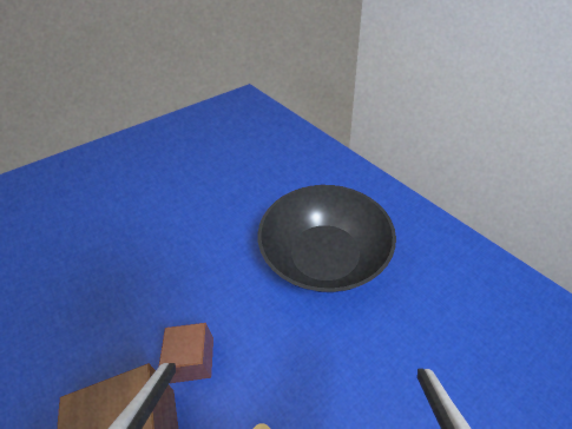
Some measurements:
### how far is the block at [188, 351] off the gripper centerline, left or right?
left by 74 millimetres

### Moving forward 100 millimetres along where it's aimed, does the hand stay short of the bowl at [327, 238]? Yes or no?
yes

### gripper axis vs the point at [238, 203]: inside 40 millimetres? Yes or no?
no

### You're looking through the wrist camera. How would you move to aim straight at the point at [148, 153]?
left by 195 millimetres and up by 76 millimetres

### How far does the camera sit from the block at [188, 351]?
224 millimetres

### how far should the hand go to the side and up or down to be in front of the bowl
right by 22 millimetres and up by 0 millimetres

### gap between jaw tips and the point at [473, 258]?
232 millimetres

